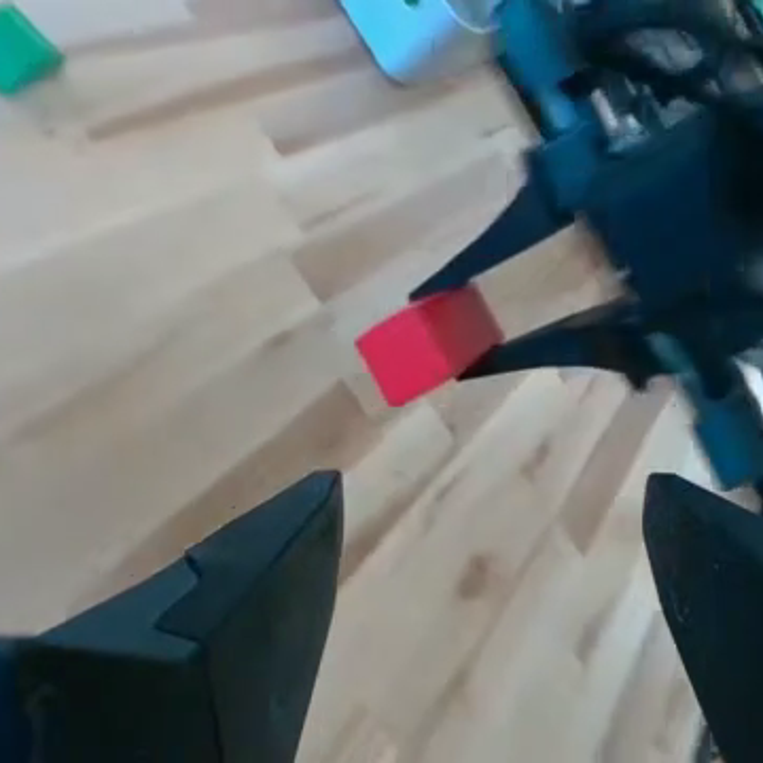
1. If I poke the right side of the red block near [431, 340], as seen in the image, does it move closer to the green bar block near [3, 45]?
yes
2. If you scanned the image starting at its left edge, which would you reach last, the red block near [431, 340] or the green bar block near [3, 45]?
the red block
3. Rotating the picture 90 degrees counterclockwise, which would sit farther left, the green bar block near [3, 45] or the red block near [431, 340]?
the green bar block
